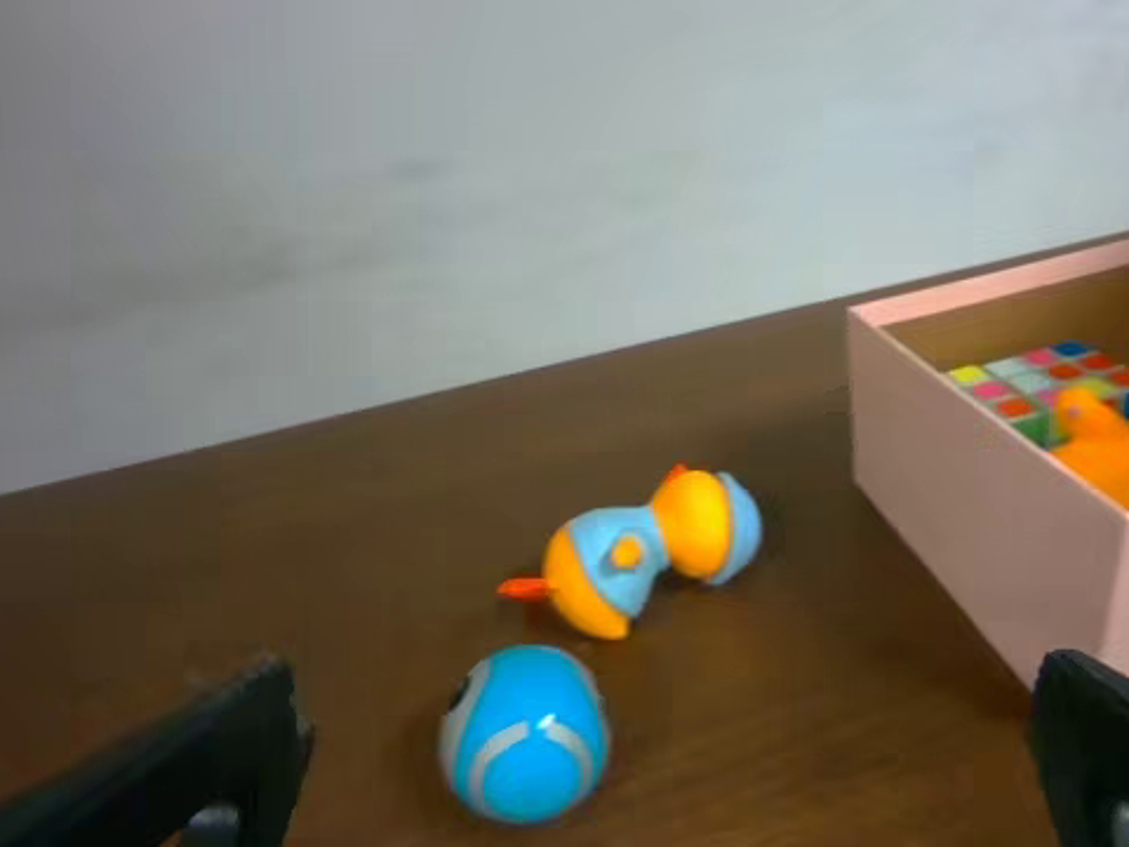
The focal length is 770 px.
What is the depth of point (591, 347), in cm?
63.1
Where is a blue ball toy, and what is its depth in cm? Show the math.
Pixel: (523, 744)
Opposite edges: (441, 734), (608, 734)
Apparent span = 608 - 441 = 167 px
Physical span ≈ 5.7 cm
Distance = focal length × physical span / apparent span = 770 × 5.7 / 167 = 26.3 cm
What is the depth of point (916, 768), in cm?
27.0
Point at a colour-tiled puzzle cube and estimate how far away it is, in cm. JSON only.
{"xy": [1026, 377], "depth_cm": 37.6}
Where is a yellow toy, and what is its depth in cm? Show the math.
Pixel: (690, 532)
Opposite edges: (553, 603), (749, 495)
Apparent span = √((749 - 553)² + (603 - 495)²) = 224 px
Physical span ≈ 10.1 cm
Distance = focal length × physical span / apparent span = 770 × 10.1 / 224 = 34.7 cm
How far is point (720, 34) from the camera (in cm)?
54.3
